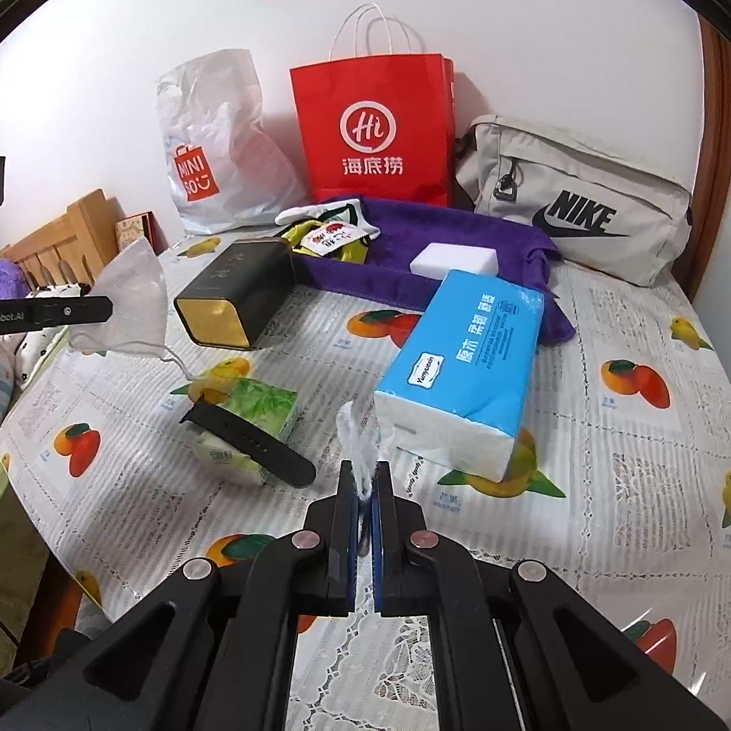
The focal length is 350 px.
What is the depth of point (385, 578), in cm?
7.0
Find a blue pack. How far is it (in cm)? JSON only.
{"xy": [452, 397], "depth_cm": 19.2}
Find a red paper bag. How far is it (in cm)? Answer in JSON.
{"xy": [374, 117], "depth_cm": 39.4}
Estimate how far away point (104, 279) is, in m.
0.200
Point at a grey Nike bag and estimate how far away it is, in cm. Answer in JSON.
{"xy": [611, 214], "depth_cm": 32.9}
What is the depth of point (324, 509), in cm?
9.4
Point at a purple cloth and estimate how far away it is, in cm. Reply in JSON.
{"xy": [408, 226], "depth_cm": 47.3}
